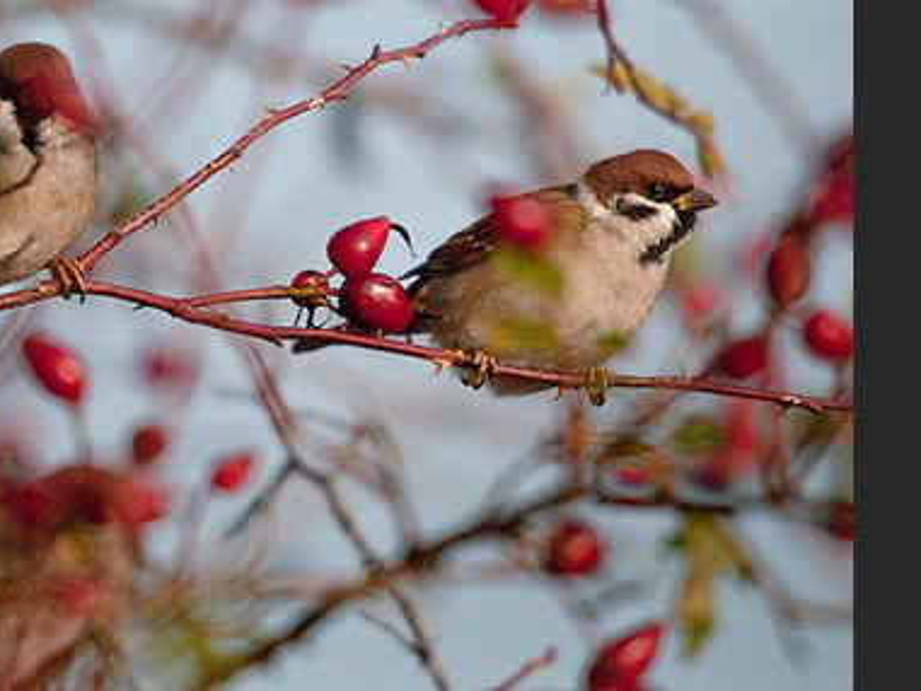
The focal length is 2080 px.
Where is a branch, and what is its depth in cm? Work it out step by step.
Position in the image: (279, 122)
Edge pixels: (80, 257), (491, 20)
Span in the image = sqrt((491 - 80)^2 + (257 - 20)^2) = 474 px
True span: about 11.2 cm
Depth = focal length * true span / span in the image = 2080 * 11.2 / 474 = 49.1 cm
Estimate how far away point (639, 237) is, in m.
0.689
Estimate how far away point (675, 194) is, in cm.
67.9
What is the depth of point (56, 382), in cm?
54.3
